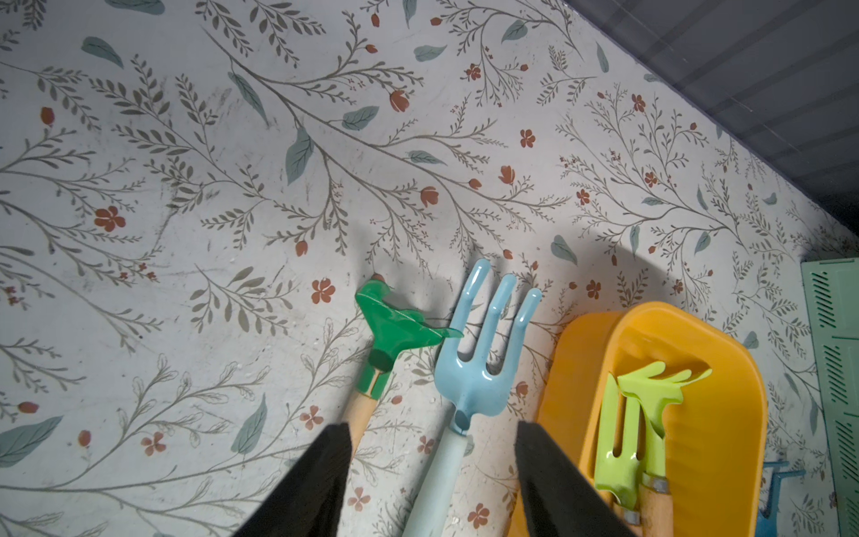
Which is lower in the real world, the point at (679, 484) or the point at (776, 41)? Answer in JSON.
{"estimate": "point at (679, 484)"}
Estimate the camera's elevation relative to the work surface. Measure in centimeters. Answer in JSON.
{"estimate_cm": 22.3}
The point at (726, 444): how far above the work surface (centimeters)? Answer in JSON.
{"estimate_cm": 4.6}
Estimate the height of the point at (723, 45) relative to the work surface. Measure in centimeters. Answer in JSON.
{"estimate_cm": 3.3}
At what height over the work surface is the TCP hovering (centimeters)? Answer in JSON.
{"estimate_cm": 12.8}
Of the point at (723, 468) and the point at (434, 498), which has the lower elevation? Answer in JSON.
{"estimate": "point at (434, 498)"}
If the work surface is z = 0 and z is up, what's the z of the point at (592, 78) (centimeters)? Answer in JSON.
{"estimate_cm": 0.0}
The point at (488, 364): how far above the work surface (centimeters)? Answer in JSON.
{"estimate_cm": 0.0}
